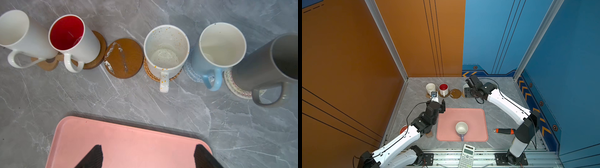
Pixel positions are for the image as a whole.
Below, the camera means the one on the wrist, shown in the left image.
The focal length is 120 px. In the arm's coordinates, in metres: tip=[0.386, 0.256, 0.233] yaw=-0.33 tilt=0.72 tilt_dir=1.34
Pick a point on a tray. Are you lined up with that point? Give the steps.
Tray: pixel (131, 141)
Spot straight below the gripper: (157, 125)
Offset right in the image: about -0.063 m
Offset up in the image: about -0.034 m
Image right, in the arm's axes = (cos(yaw), sin(yaw)) = (cos(-0.33), sin(-0.33)) = (0.946, -0.324)
Image up, in the arm's axes = (-sin(yaw), cos(yaw)) = (0.324, 0.946)
Move = offset right * image right + offset up * image up = -0.063 * (0.946, -0.324) + (-0.034) * (0.324, 0.946) = (-0.071, -0.012) m
New position = tip + move = (0.386, 0.256) + (-0.071, -0.012) = (0.315, 0.244) m
Length of the move = sqrt((-0.071)^2 + (-0.012)^2) = 0.072 m
Lined up (within 0.02 m)? 0.072 >= 0.02, so no
